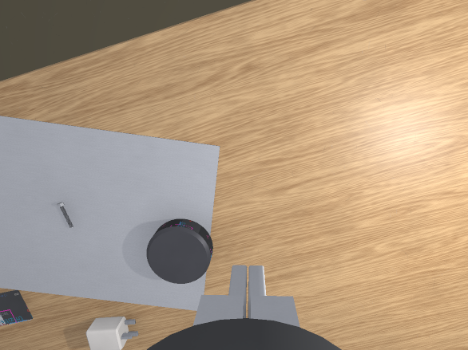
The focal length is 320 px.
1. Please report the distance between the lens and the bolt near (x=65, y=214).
0.434 m
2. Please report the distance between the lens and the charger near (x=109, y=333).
0.460 m
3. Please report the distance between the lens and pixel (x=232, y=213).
0.442 m
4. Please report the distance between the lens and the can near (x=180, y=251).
0.418 m
